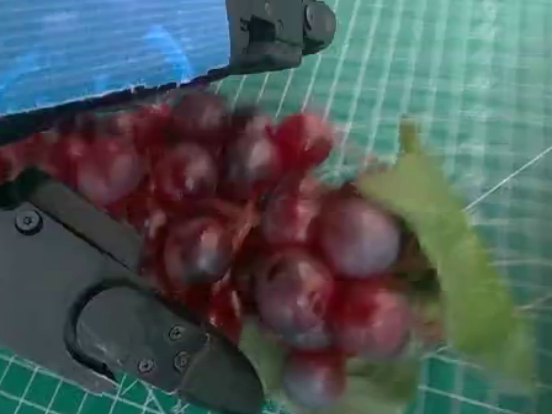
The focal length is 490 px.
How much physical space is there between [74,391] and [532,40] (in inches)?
8.97

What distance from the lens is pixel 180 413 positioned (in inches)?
5.64

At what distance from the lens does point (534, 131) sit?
0.191 meters

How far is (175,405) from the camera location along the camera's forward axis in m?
0.144

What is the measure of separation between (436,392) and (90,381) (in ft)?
0.329

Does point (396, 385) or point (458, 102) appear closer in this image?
point (396, 385)

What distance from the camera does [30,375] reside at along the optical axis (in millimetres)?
149

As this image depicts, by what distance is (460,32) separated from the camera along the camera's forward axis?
0.719 feet

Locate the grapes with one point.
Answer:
[265,234]

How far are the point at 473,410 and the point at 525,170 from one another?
0.088 metres

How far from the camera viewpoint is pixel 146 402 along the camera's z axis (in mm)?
145

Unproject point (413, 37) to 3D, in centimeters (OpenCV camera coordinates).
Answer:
(6.2, -7.7, 21.9)

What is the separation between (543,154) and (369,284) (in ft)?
0.373

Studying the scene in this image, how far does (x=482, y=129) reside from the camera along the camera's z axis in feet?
0.628

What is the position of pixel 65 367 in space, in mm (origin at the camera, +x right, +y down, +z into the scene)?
(-37, 28, 83)

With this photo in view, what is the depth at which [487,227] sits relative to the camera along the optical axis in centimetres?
17.0

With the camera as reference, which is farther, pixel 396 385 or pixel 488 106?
pixel 488 106
